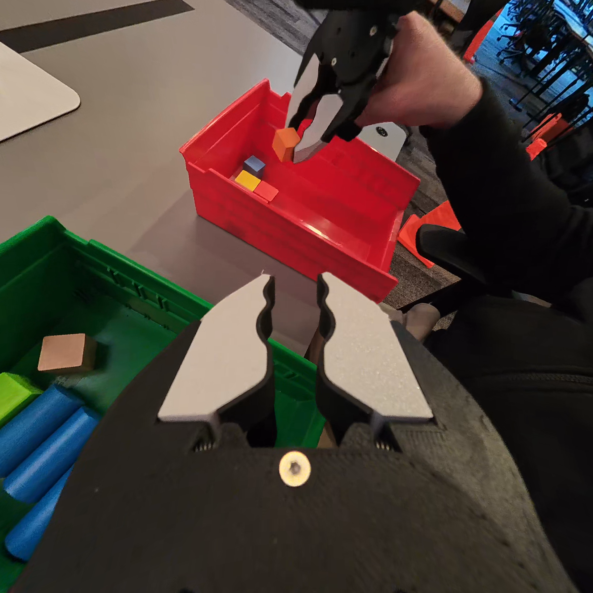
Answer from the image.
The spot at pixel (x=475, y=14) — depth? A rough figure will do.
1.43 m
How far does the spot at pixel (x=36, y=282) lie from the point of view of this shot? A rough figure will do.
0.21 m
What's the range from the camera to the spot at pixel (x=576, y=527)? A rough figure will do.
0.20 m
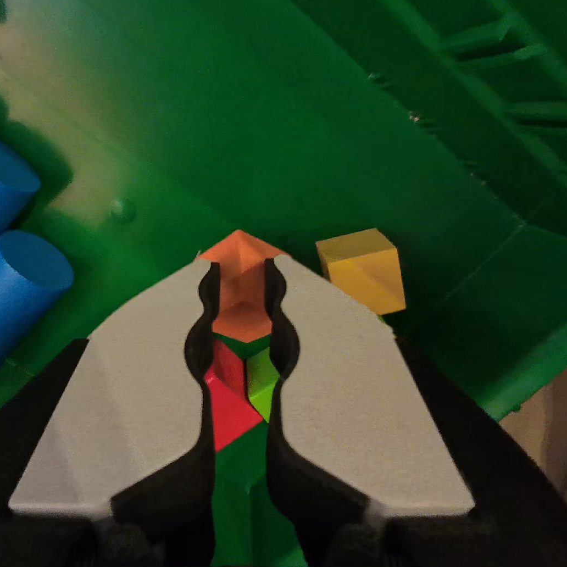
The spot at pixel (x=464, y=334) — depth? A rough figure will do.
0.18 m
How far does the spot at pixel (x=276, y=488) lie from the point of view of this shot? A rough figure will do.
0.07 m
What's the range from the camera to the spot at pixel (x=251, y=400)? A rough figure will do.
0.17 m
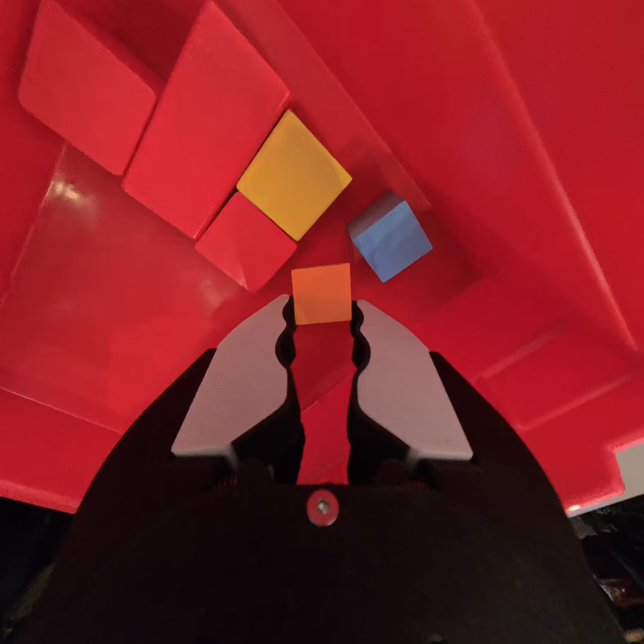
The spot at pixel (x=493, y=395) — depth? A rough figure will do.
0.12 m
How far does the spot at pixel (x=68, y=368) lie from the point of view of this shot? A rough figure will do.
0.17 m
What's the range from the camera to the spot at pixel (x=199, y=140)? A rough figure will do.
0.09 m
